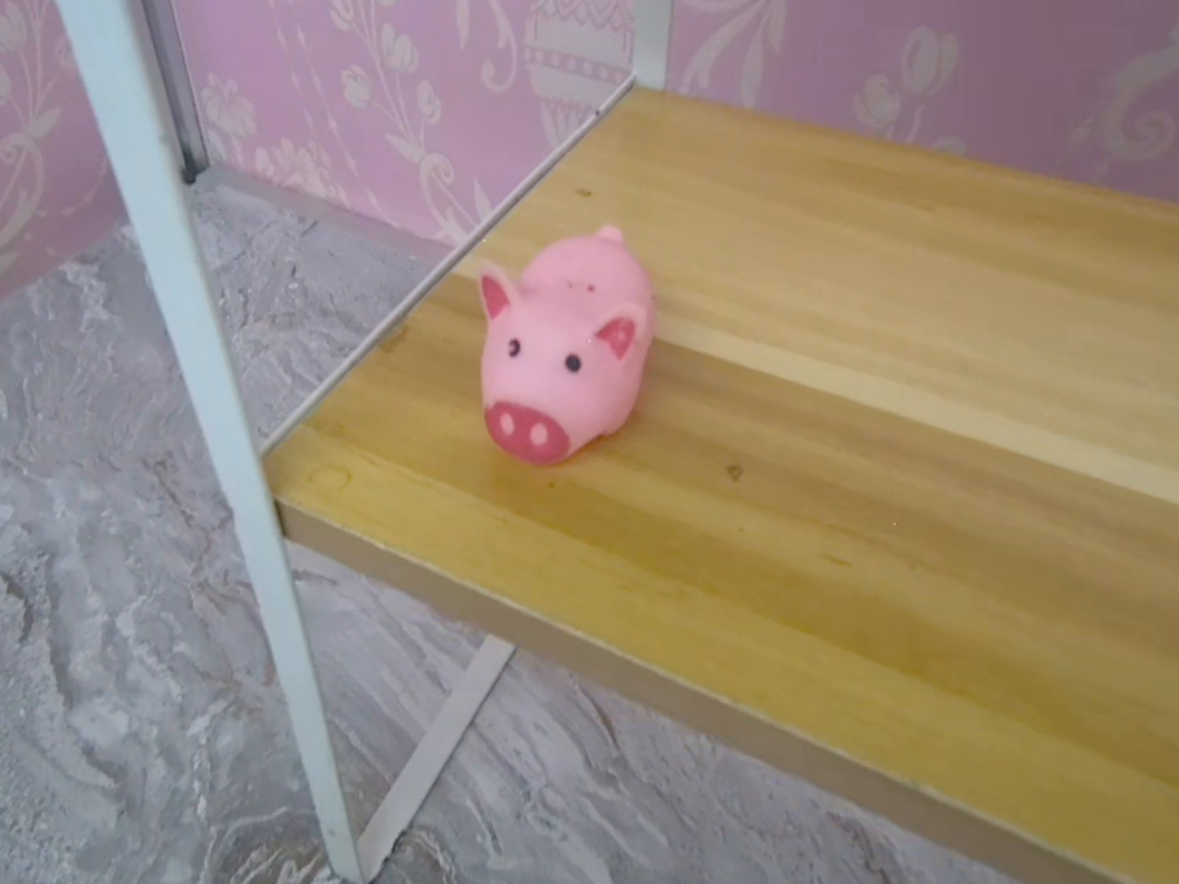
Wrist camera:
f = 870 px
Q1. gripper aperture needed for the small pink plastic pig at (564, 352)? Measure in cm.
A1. 3.1 cm

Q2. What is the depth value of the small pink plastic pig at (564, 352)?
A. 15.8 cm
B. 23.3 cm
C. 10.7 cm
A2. A

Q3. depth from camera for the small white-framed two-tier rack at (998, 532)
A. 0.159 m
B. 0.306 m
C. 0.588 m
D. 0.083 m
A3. A

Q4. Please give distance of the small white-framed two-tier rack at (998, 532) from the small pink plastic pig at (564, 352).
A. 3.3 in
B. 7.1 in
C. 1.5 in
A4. A

